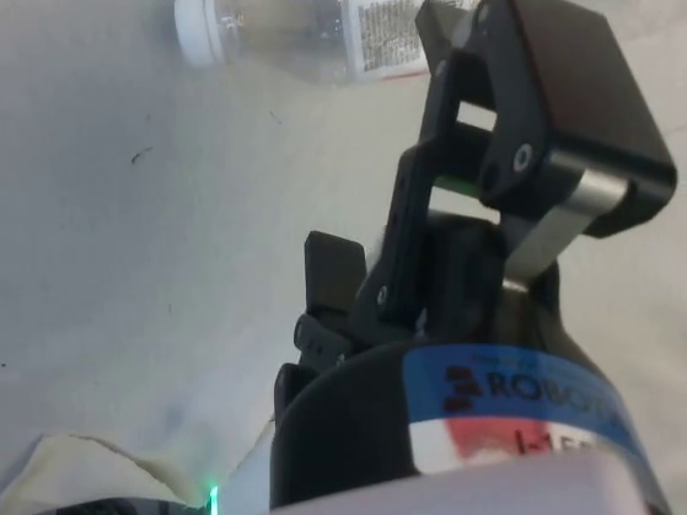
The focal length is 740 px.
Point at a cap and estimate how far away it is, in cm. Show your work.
Location: (193, 6)
Edge pixels: (177, 32), (219, 25)
Size in pixels = sqrt((219 - 177)**2 + (32 - 25)**2) = 43 px
True size ~ 1.9 cm
Distance from the camera = focal length * true size / size in pixels = 740 * 1.9 / 43 = 32.7 cm
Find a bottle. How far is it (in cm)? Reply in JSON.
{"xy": [327, 4], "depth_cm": 31.0}
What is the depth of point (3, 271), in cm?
47.3
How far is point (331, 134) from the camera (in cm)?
41.6
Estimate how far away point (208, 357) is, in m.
0.54
